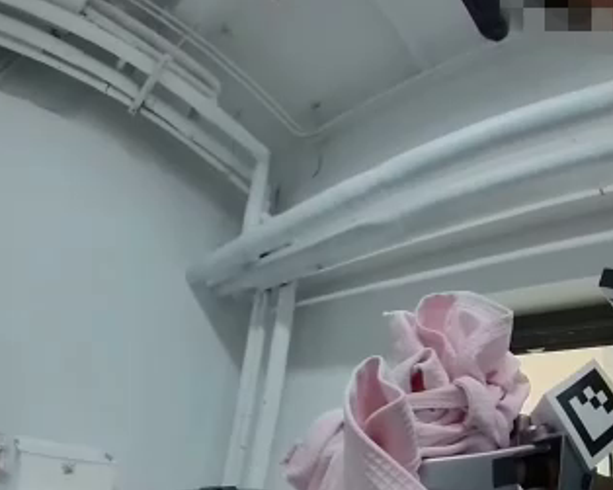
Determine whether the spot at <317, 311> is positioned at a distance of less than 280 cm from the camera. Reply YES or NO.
YES
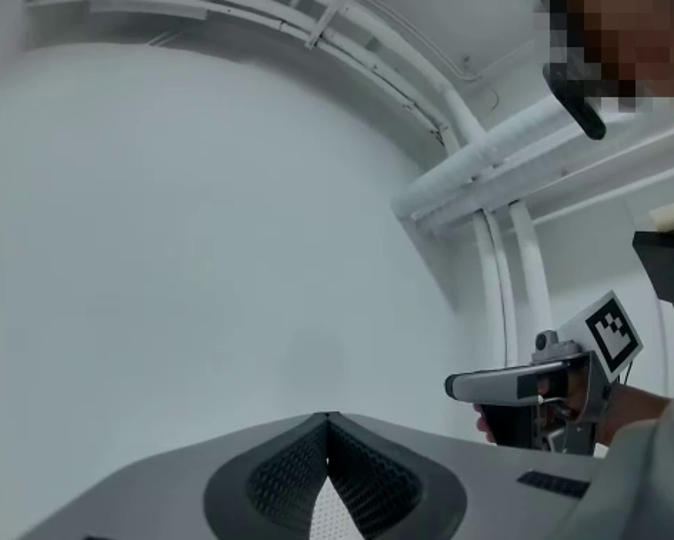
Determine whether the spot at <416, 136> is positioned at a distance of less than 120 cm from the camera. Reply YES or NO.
NO
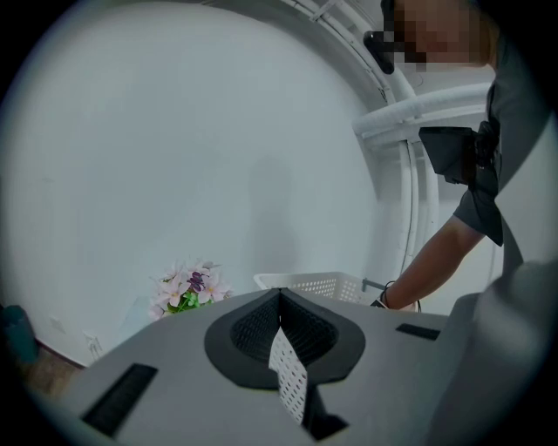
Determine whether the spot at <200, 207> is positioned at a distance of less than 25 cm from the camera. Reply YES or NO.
NO
